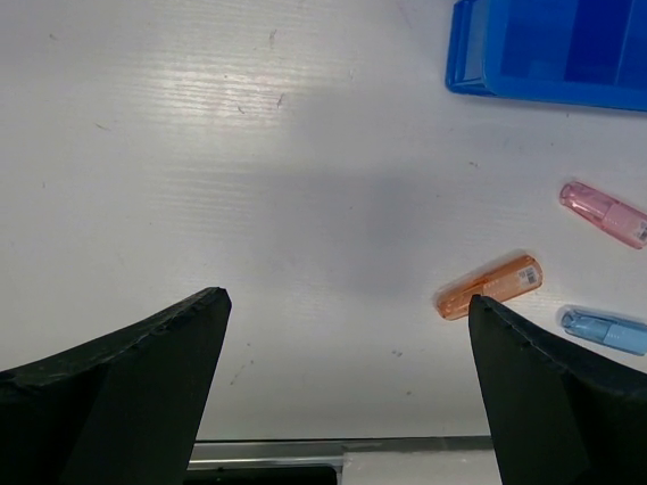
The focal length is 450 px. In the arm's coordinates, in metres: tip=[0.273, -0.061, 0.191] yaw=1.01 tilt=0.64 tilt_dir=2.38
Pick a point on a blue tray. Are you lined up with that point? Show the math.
Blue tray: at (620, 41)
Where the gripper would land, going straight down: (320, 211)
Error right in the picture ~ 0.209 m
Error up in the picture ~ 0.119 m
Picture right, in the arm's axes = (cos(yaw), sin(yaw)) = (cos(1.01), sin(1.01)) = (0.532, 0.847)
Picture up, in the arm's axes = (-sin(yaw), cos(yaw)) = (-0.847, 0.532)
Move = error right * picture right + error up * picture up = 0.209 * (0.532, 0.847) + 0.119 * (-0.847, 0.532) = (0.010, 0.240) m
New position = tip + move = (0.273, -0.061) + (0.010, 0.240) = (0.283, 0.179) m
Length of the move = sqrt(0.010**2 + 0.240**2) = 0.240 m
Lined up (within 0.02 m)? 0.240 >= 0.02, so no
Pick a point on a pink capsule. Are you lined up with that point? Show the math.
Pink capsule: at (625, 223)
Where the gripper would land, going straight down: (320, 211)
Error right in the picture ~ 0.234 m
Error up in the picture ~ -0.010 m
Picture right, in the arm's axes = (cos(yaw), sin(yaw)) = (cos(1.01), sin(1.01)) = (0.532, 0.847)
Picture up, in the arm's axes = (-sin(yaw), cos(yaw)) = (-0.847, 0.532)
Move = error right * picture right + error up * picture up = 0.234 * (0.532, 0.847) + (-0.010) * (-0.847, 0.532) = (0.133, 0.193) m
New position = tip + move = (0.273, -0.061) + (0.133, 0.193) = (0.406, 0.132) m
Length of the move = sqrt(0.133**2 + 0.193**2) = 0.234 m
Lined up (within 0.02 m)? 0.234 >= 0.02, so no
